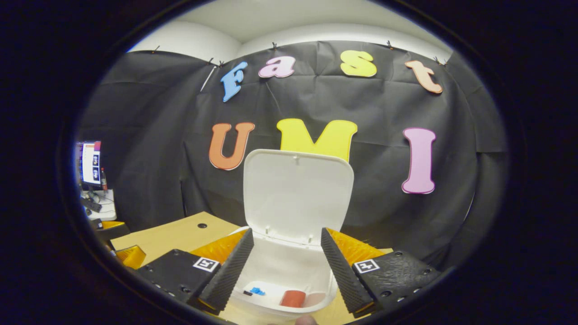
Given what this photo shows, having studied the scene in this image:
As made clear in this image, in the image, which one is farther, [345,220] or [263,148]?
[263,148]

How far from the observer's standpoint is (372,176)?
49.6 centimetres

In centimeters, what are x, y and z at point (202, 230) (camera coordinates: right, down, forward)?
(-46.4, 37.3, 58.0)

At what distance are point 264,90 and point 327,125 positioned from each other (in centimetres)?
44.5

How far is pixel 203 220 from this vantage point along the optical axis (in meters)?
0.682

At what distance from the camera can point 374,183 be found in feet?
1.616

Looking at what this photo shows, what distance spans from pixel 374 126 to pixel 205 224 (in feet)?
3.313

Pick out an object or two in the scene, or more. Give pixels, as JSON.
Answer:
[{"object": "red pop can", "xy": [294, 298]}, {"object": "monitor", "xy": [90, 164]}, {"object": "small blue scrap", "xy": [257, 291]}, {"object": "bin", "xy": [289, 270]}]

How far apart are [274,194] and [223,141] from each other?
2.203 ft

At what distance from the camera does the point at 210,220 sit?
706mm

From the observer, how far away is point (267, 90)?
2.267ft

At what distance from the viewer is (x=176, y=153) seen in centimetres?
82.3

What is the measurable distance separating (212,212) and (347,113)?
1005 mm

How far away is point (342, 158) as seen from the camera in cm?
54.8

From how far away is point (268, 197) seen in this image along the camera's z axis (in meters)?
0.255

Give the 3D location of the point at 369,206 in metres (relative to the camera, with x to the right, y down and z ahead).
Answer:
(0.314, 0.175, 0.497)

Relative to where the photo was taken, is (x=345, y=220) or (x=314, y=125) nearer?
(x=345, y=220)

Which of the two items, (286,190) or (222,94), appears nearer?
(286,190)
